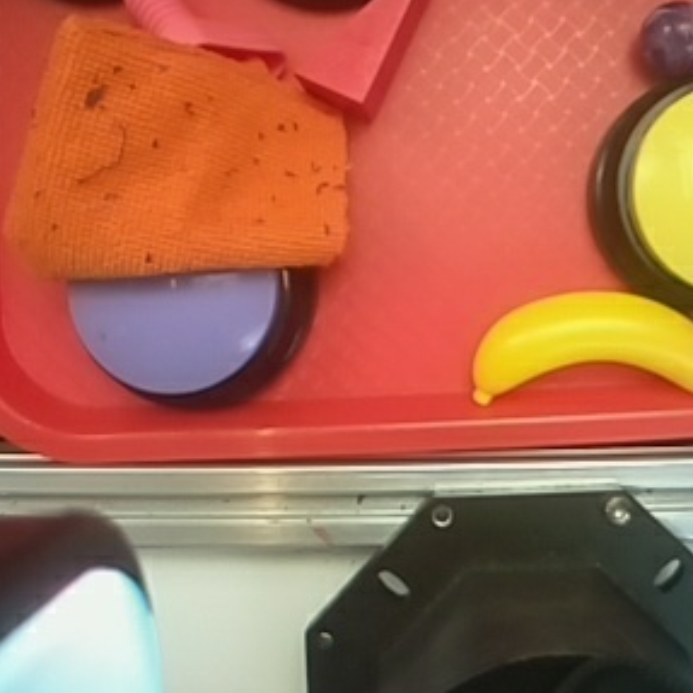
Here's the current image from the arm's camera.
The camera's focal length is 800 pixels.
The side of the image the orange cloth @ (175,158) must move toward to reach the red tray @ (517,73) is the right.
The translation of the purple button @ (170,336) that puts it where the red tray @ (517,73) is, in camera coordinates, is 0.116m to the right, 0.094m up and 0.034m forward.
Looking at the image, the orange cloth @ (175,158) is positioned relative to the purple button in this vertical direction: up.
